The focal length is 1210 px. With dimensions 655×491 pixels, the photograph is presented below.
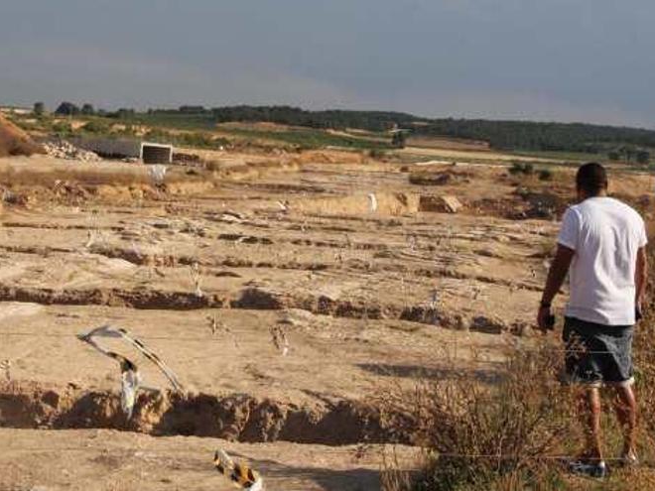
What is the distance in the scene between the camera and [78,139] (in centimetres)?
5056

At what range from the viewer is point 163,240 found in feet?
52.3

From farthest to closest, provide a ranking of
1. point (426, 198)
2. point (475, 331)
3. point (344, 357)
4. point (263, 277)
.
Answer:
point (426, 198)
point (263, 277)
point (475, 331)
point (344, 357)

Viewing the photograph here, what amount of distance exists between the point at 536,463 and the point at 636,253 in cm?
126

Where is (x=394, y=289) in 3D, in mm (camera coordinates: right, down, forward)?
(683, 445, 12393)

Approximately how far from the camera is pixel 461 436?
5.52 meters

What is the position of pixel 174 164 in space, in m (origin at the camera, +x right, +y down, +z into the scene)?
(-5.58, -2.96, 44.20)

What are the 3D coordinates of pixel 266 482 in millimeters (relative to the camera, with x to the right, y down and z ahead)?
(-290, 1127, 5773)

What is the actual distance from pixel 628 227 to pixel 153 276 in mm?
7256

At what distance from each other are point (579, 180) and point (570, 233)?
1.05 feet

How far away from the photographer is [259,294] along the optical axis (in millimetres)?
11357

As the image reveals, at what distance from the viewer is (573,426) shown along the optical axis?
573cm

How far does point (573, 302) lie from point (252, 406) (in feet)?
7.68

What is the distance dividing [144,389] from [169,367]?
608 millimetres

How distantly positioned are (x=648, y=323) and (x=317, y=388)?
2103 millimetres

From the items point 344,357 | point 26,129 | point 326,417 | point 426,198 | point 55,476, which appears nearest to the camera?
point 55,476

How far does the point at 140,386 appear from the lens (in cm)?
760

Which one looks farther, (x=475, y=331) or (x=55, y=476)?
(x=475, y=331)

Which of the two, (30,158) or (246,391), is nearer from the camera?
(246,391)

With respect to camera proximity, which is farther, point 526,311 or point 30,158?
point 30,158

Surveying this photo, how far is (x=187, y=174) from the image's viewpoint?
3477 cm

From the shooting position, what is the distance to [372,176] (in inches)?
1922

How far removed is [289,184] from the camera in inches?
1444
